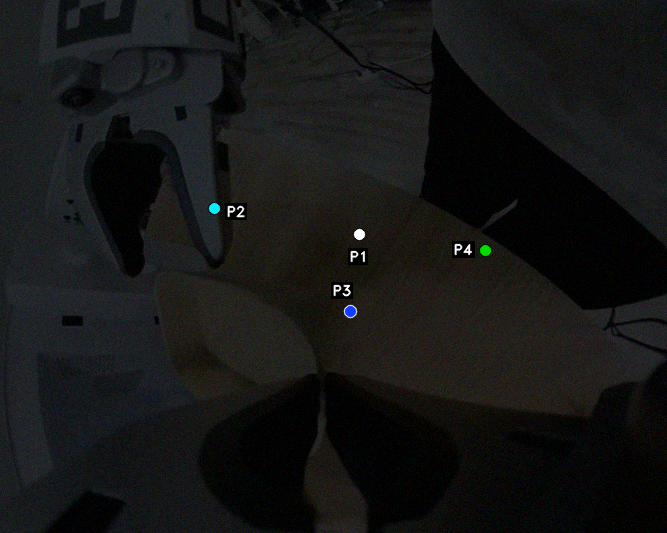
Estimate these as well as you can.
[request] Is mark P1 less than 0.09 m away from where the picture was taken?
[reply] No
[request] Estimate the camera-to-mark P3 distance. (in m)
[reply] Around 0.187 m
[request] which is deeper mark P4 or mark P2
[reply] Mark P4
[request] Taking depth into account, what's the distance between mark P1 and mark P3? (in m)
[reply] Around 0.073 m
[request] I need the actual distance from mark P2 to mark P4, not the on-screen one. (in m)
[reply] Around 0.202 m
